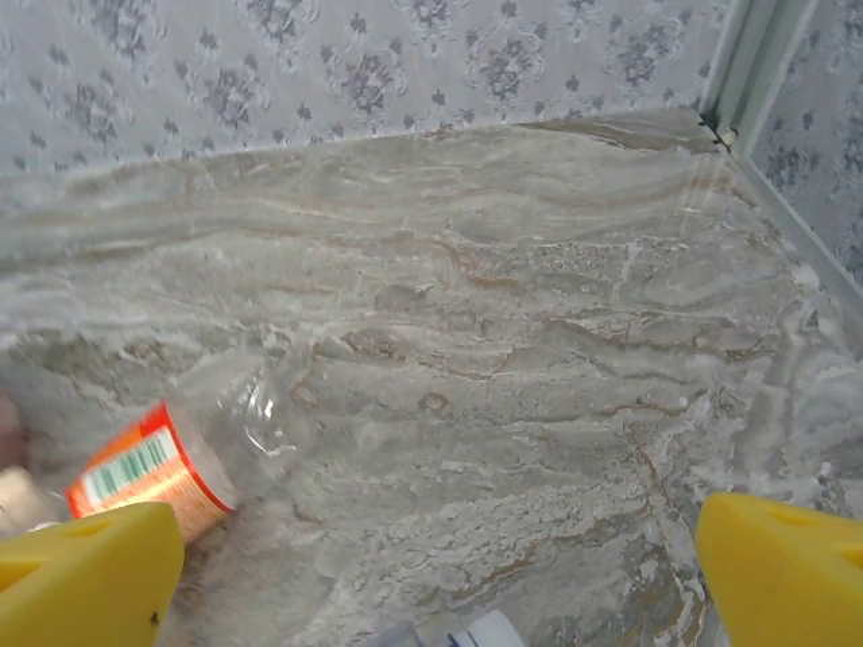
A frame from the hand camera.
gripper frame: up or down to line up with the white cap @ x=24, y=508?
Down.

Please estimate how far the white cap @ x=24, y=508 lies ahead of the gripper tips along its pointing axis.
95 mm.

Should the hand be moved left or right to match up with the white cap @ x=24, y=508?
Left.

